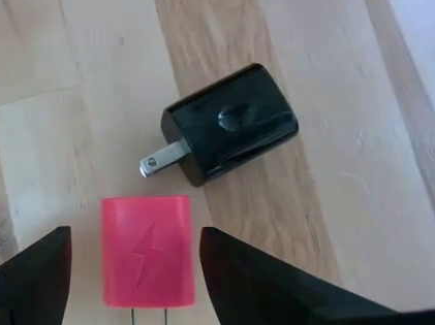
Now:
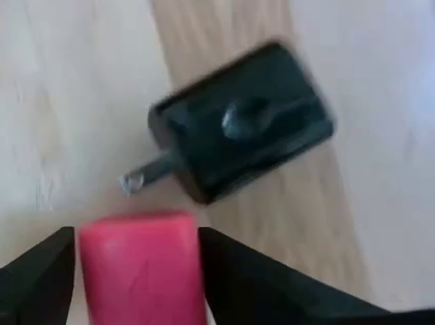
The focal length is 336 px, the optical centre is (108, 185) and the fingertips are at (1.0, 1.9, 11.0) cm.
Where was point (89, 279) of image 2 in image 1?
[106, 239]
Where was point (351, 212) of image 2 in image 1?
[318, 198]
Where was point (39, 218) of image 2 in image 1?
[71, 197]
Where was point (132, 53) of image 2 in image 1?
[150, 71]
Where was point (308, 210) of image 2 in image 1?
[285, 197]
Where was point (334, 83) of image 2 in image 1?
[302, 97]
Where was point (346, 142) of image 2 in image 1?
[313, 143]
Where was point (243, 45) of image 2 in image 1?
[234, 68]
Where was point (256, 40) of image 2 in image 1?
[244, 65]
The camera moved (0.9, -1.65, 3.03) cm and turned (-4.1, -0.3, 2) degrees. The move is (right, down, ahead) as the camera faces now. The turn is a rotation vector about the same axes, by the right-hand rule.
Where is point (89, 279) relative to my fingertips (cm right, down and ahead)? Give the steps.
Same point in image 1: (106, 239)
Lens distortion: small
With the camera's turn undone = (106, 239) rotated by (4.1, 0.3, -2) degrees = (109, 215)
Disparity in y = 215 - 279 = -64 px
Pixels from centre = 215 - 185 = 30 px
Depth = (focal length * move down - pixels from centre * move ahead) / disparity = (336 * (-1.65) - 30 * 3.03) / (-64) = (-554.4 - 90.9) / (-64) = -645.3 / (-64) = 10.1 cm
Right of the camera = (x - centre x) * depth / focal length = (89 - 108) * 10.1 / 336 = -0.6 cm
Down from the camera = (y - centre y) * depth / focal length = (279 - 185) * 10.1 / 336 = 2.8 cm
From the fingertips = (right, down, depth) - fingertips = (-0.6, 2.8, 10.1) - (1.0, 1.9, 11.0) = (-1.6, 0.9, -0.9) cm
Between the fingers? yes
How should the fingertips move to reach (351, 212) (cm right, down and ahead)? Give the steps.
Same point in image 1: (318, 198)
Lens distortion: small
With the camera's turn undone = (318, 198) rotated by (4.1, 0.3, -2) degrees = (320, 167)
Disparity in y = 167 - 212 = -45 px
Pixels from centre = 167 - 185 = -18 px
Depth = (focal length * move down - pixels from centre * move ahead) / disparity = (336 * (-1.65) - (-18) * 3.03) / (-45) = (-554.4 - (-54.54)) / (-45) = -499.86 / (-45) = 11.1 cm
Right of the camera ~ 8.2 cm
Down from the camera ~ 0.9 cm
From the fingertips = (right, down, depth) - fingertips = (8.2, 0.9, 11.1) - (1.0, 1.9, 11.0) = (7.2, -1.0, 0.1) cm
Between the fingers? no
